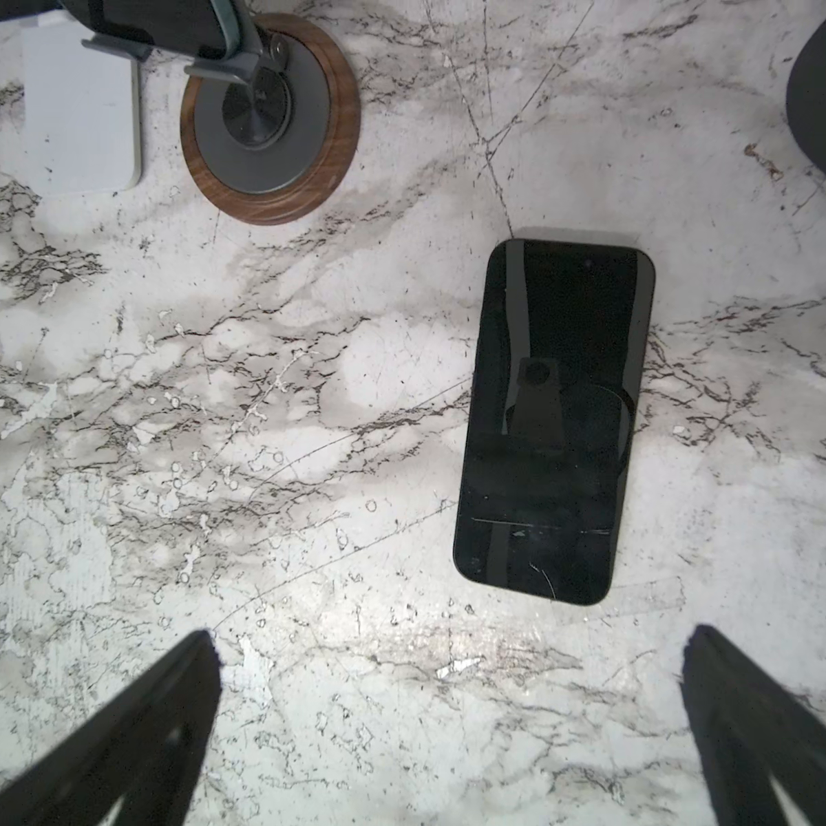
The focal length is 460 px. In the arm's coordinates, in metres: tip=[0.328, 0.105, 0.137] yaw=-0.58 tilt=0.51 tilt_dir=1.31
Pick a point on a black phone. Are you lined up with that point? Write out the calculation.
Black phone: pixel (565, 305)
Where the gripper would land: (481, 518)
Offset right in the image ≈ 0.037 m
Offset up in the image ≈ 0.088 m
Image right, in the arm's axes = (cos(yaw), sin(yaw)) = (cos(-0.58), sin(-0.58)) = (0.836, -0.548)
Image up, in the arm's axes = (-sin(yaw), cos(yaw)) = (0.548, 0.836)
Move = offset right · image right + offset up · image up = 0.037 · (0.836, -0.548) + 0.088 · (0.548, 0.836) = (0.079, 0.053) m
Target = tip + move = (0.328, 0.105) + (0.079, 0.053) = (0.407, 0.158) m
Distance to move = √(0.079² + 0.053²) = 0.095 m
Lined up (within 0.02 m)? 0.095 ≥ 0.02, so no
